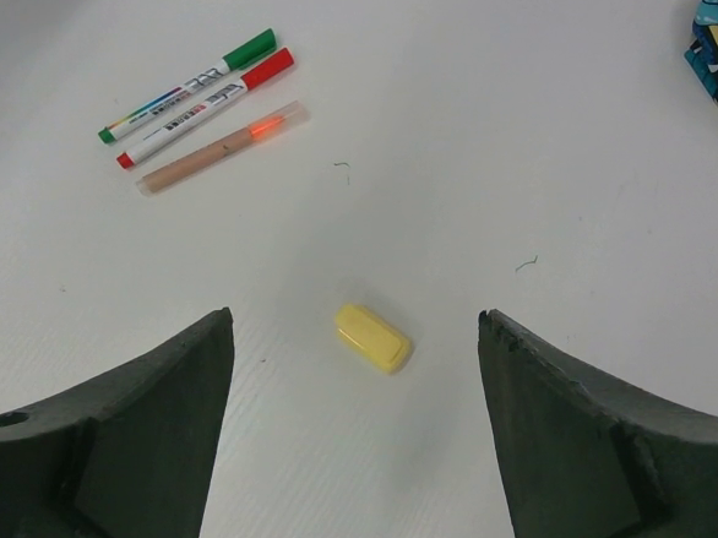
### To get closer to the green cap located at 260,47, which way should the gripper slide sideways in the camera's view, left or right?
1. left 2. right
1.

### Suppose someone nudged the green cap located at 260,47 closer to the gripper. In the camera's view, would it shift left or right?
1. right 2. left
1.

